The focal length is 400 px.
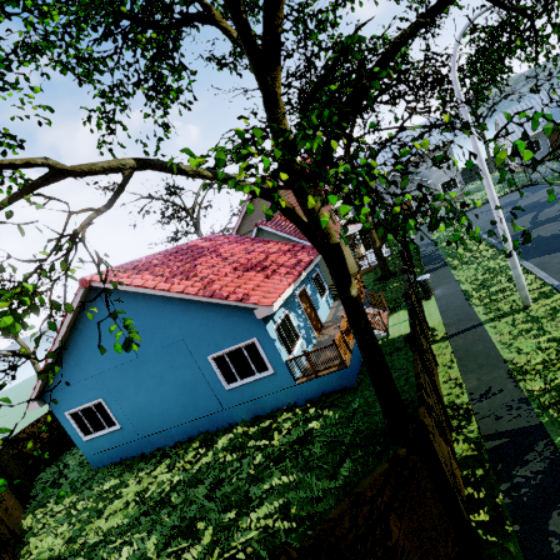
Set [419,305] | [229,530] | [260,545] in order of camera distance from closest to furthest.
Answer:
[260,545] < [229,530] < [419,305]

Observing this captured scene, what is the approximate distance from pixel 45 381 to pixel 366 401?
12565mm

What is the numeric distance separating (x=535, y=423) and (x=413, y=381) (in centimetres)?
415

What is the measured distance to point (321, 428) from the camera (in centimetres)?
1144

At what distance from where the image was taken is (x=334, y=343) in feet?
42.1

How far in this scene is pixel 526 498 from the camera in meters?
6.16

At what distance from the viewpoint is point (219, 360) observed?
14107 mm

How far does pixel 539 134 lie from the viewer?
1647 inches

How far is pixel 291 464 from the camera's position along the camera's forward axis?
33.8 ft

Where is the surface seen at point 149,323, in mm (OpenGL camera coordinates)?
(-4480, -1572, -14417)

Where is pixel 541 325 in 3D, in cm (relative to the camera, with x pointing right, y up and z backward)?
(795, -138, -1128)

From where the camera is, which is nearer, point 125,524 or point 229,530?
point 229,530

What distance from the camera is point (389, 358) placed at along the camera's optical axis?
13903 millimetres

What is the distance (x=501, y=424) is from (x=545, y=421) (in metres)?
0.87

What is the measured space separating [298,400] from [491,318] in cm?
734

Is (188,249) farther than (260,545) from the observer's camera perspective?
Yes

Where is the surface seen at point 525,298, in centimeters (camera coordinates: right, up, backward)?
(830, -61, -1270)

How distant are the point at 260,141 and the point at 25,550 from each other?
1560cm

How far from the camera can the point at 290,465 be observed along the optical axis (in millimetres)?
10420

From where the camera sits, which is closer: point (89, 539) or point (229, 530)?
point (229, 530)

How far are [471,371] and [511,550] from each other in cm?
576

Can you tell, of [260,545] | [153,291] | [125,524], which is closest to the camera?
[260,545]

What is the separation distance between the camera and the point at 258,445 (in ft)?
42.4
